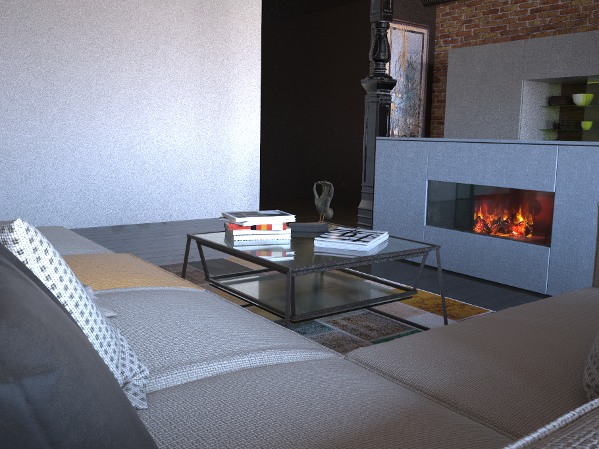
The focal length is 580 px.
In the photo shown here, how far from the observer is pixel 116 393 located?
2.11 ft

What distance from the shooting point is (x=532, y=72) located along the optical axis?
5.59 meters

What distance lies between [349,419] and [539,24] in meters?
6.39

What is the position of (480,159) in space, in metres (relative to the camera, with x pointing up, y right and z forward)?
(0.38, 1.07, 3.43)

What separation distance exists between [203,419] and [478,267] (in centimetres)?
288

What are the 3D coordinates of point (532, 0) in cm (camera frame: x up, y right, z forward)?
(243, 253, 629)

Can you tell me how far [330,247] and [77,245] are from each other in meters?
1.06

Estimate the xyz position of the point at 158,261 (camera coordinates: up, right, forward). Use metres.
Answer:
(-0.24, -0.92, 3.84)

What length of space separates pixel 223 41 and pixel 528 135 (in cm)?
317

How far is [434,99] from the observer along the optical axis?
7469 mm

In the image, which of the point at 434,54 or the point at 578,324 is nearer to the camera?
the point at 578,324

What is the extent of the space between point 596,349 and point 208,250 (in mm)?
3428

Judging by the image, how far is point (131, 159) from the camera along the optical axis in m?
5.26

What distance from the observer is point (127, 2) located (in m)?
5.05

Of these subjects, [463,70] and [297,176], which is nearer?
[463,70]

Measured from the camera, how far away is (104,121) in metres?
5.07

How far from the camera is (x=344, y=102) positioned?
720 cm

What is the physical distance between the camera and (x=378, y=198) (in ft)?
13.6

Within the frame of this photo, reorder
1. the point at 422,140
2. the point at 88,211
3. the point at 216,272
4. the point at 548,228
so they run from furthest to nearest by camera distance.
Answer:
the point at 88,211 → the point at 422,140 → the point at 216,272 → the point at 548,228

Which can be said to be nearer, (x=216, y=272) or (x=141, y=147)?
(x=216, y=272)

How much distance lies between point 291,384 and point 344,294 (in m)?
1.39

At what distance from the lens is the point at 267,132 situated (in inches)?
339

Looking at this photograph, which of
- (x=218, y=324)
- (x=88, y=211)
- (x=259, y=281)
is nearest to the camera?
(x=218, y=324)
